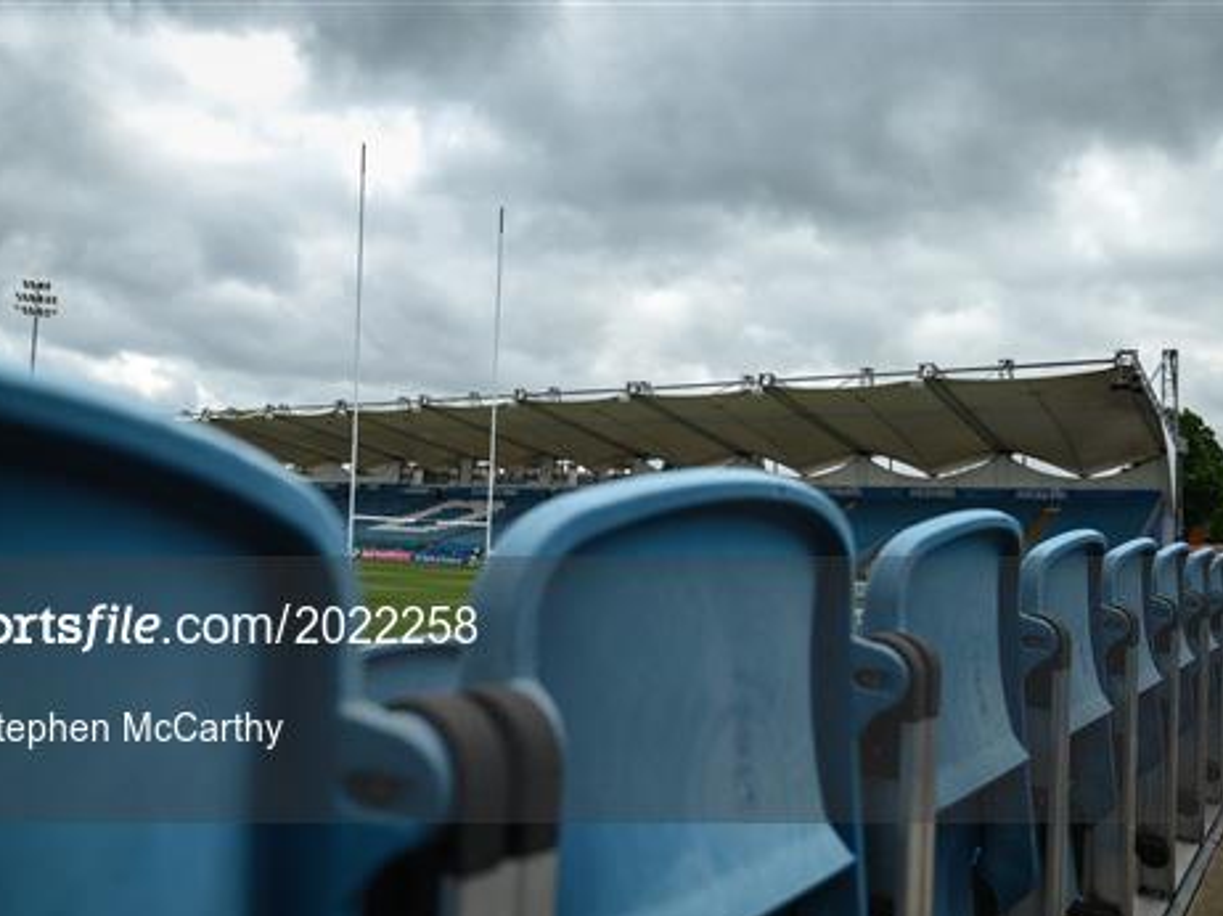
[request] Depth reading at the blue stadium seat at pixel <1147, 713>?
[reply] 3.3 meters.
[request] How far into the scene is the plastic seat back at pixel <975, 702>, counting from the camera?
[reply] I'd estimate 2.2 meters.
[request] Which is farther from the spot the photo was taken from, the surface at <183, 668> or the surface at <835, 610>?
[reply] It's the surface at <835, 610>.
